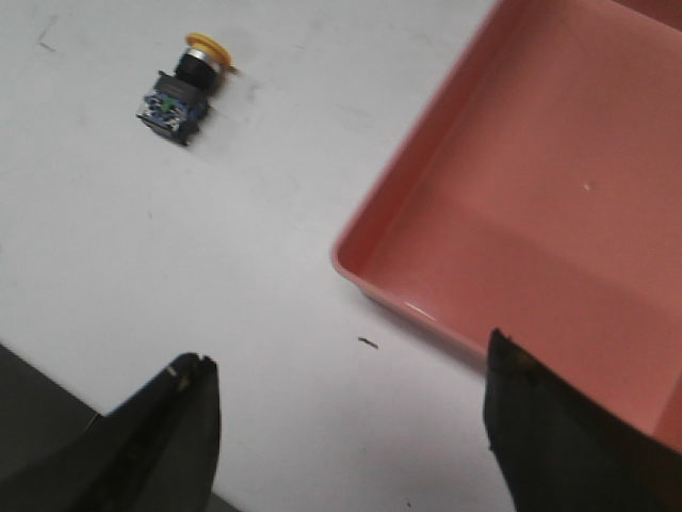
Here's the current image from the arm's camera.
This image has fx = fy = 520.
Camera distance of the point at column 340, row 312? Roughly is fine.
37 cm
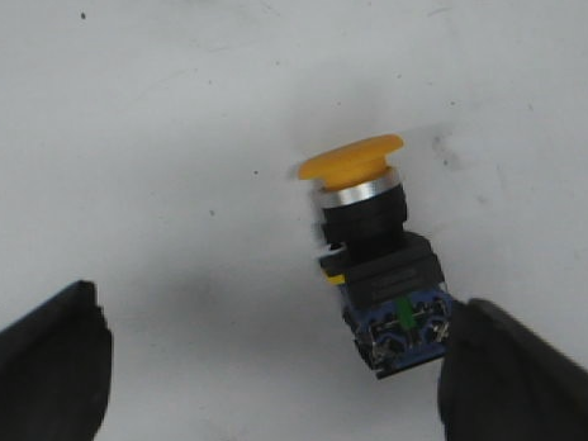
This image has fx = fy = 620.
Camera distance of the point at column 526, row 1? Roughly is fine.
24 cm
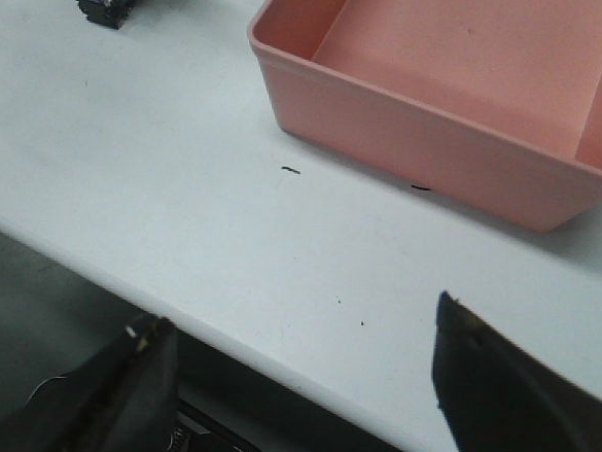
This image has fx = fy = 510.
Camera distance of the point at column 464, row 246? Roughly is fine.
36 cm
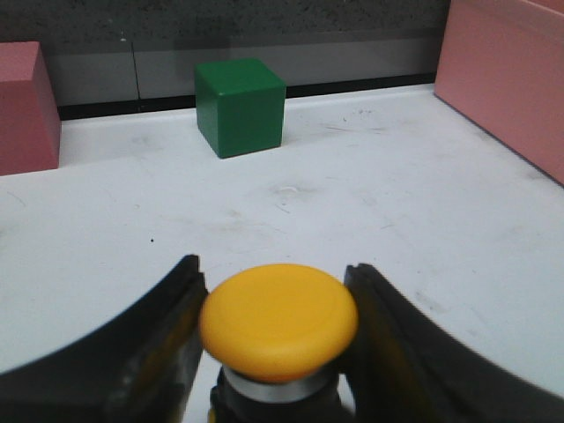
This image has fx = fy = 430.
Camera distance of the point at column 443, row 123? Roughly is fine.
36 cm
